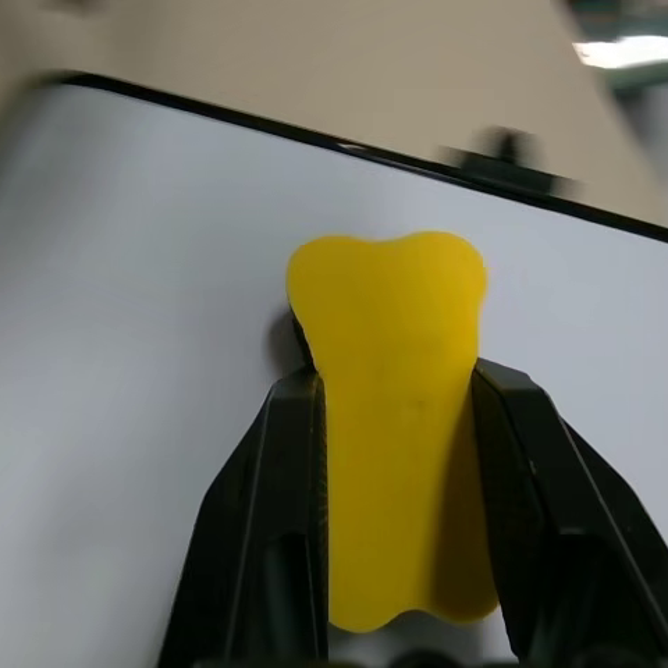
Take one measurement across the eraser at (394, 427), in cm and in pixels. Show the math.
Actual size ≈ 6.4 cm
Endpoints: (384, 239), (405, 611)
Size in the image = √((405 − 384)² + (611 − 239)²) = 373 px
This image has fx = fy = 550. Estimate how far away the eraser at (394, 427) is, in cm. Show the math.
Distance from the camera = focal length × actual size / size in the image = 550 × 6.4 / 373 = 9.4 cm
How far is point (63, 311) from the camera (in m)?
0.106
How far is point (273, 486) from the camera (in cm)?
6.6
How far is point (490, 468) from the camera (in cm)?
8.5
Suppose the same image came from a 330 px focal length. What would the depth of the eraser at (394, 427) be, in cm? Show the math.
Distance from the camera = focal length × actual size / size in the image = 330 × 6.4 / 373 = 5.7 cm
